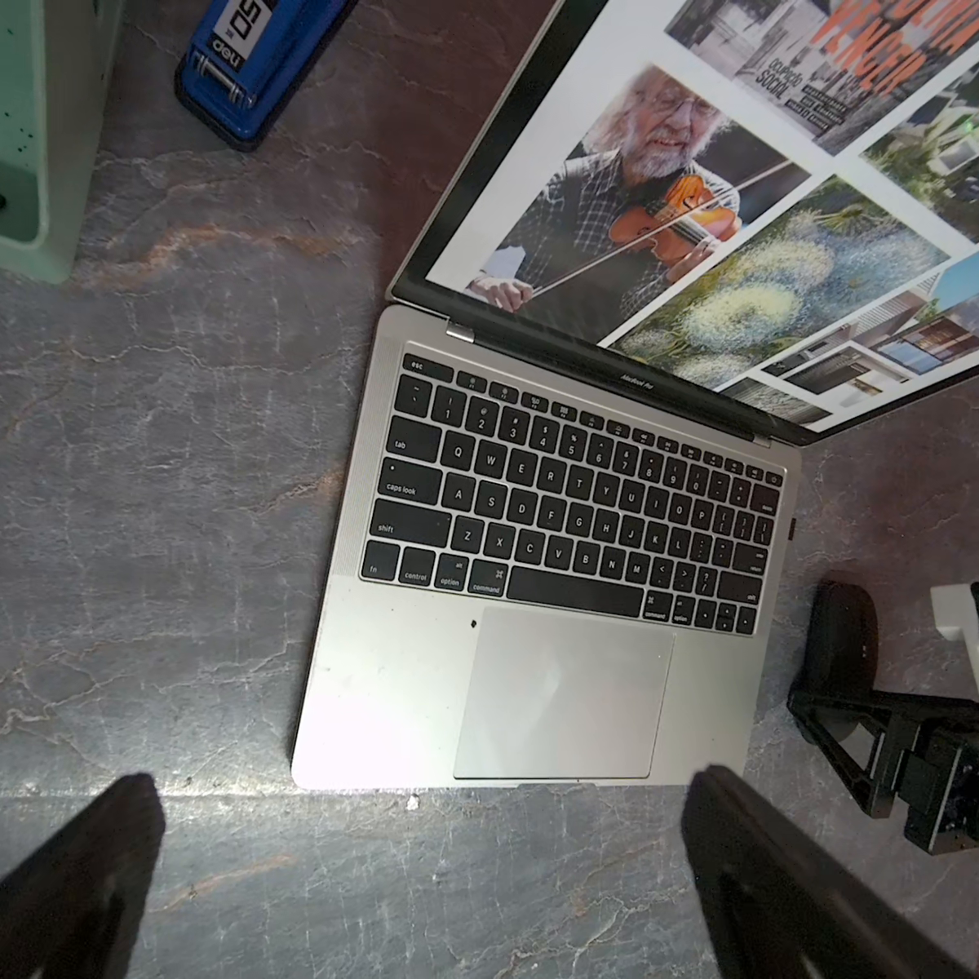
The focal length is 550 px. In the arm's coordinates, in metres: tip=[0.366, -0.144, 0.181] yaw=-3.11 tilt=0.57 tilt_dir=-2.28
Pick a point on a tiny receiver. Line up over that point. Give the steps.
Tiny receiver: at (790, 527)
Spot straight below the gripper: (276, 583)
Offset right in the picture ≈ 0.339 m
Offset up in the picture ≈ 0.007 m
Picture right, in the arm's axes = (cos(yaw), sin(yaw)) = (cos(-3.11), sin(-3.11)) = (-1.000, -0.032)
Picture up, in the arm's axes = (-sin(yaw), cos(yaw)) = (0.032, -1.000)
Move = offset right · picture right + offset up · picture up = 0.339 · (-1.000, -0.032) + 0.007 · (0.032, -1.000) = (-0.339, -0.018) m
Target = tip + move = (0.366, -0.144) + (-0.339, -0.018) = (0.027, -0.162) m
Distance to move = √((-0.339)² + (-0.018)²) = 0.339 m
Lined up before the move (within 0.02 m)? 0.339 ≥ 0.02, so no
